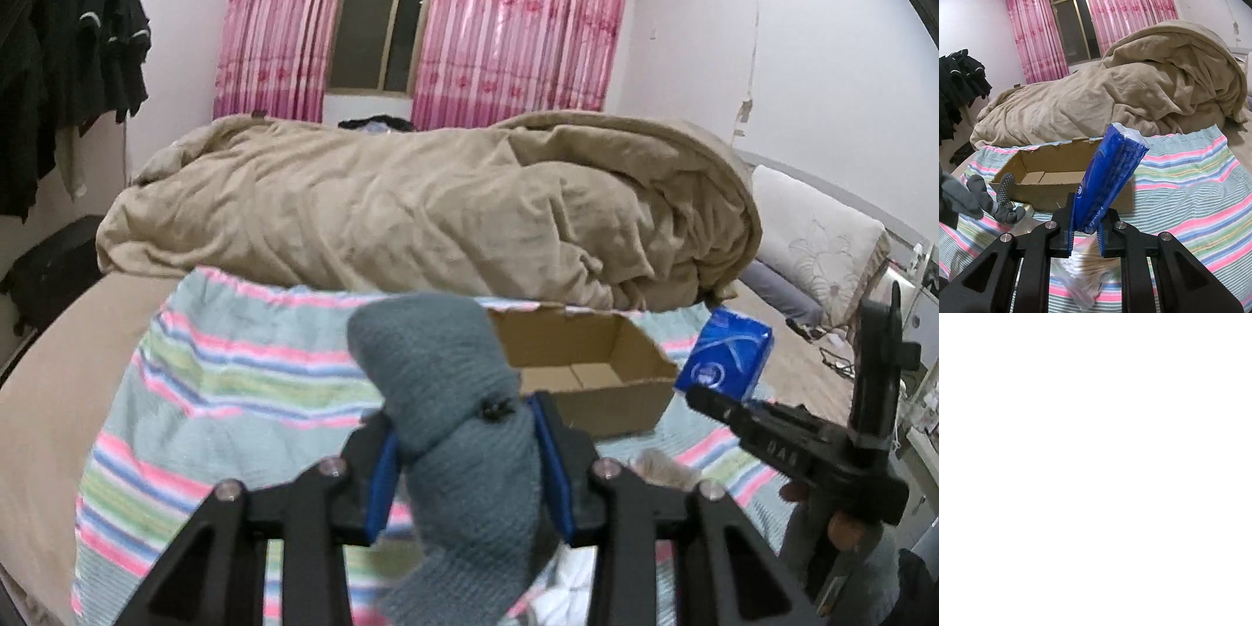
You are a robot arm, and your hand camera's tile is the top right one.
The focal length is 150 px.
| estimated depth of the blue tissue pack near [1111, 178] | 0.077 meters |
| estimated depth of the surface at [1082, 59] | 2.379 meters |
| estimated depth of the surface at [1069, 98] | 0.418 meters |
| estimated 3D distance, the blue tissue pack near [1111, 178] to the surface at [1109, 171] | 0.004 meters |
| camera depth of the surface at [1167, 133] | 0.386 meters |
